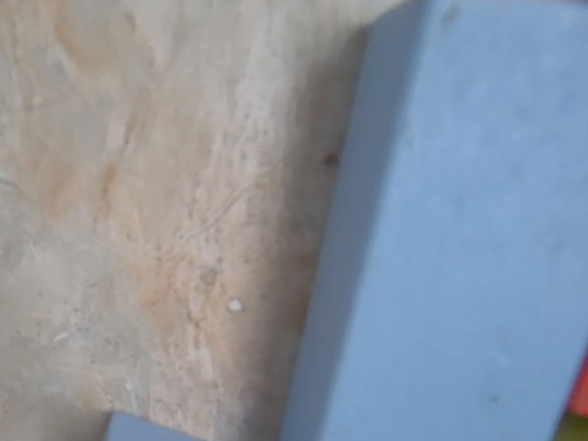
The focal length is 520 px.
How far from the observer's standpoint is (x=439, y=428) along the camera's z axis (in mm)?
69

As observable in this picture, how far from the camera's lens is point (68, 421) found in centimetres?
7.0

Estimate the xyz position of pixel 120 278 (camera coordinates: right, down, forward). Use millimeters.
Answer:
(-24, 7, 70)

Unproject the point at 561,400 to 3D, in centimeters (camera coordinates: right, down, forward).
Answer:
(3.0, 2.1, 7.2)

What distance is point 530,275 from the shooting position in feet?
0.227

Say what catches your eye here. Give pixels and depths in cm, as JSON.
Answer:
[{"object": "long blue brick", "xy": [486, 277], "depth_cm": 6.8}]

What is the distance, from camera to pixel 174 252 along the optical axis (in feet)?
0.235

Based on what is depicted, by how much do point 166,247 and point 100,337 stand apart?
1.6 cm

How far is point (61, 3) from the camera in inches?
2.55

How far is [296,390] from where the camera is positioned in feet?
0.246

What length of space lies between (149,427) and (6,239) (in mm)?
33

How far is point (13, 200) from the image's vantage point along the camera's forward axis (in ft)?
0.214

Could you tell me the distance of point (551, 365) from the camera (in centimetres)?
7.1

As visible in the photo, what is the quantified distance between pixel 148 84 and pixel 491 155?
0.040 metres

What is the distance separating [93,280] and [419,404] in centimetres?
4.4
